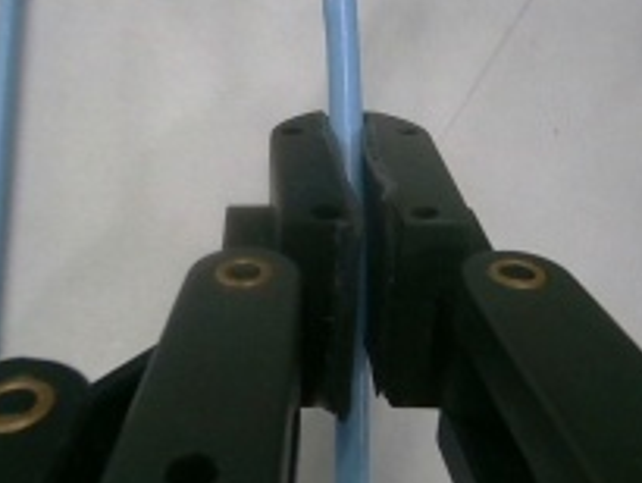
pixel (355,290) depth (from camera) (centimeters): 9.0
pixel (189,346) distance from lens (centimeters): 6.7
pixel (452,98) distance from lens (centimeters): 15.0
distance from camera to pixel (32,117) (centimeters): 13.3
